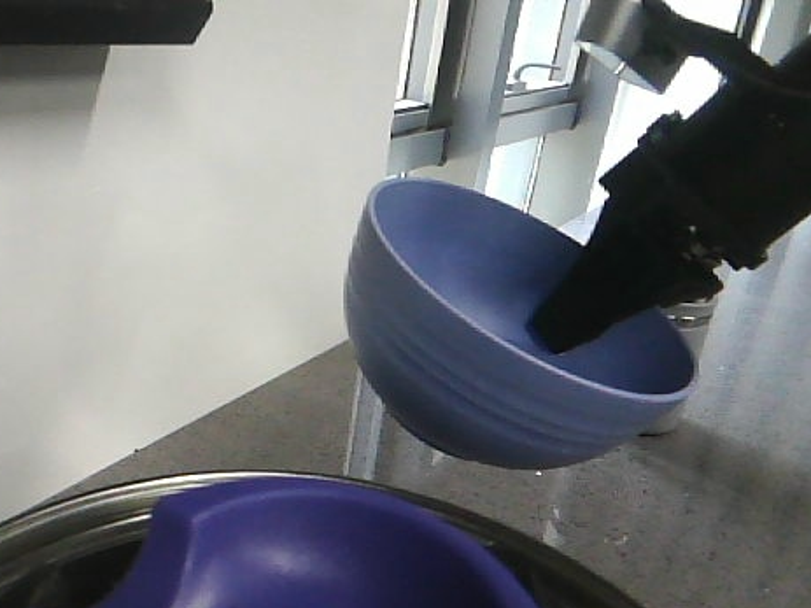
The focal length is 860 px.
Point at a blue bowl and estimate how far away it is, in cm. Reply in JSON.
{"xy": [451, 270], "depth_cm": 39.9}
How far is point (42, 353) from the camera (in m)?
0.54
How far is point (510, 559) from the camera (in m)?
0.26
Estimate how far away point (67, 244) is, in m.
0.53
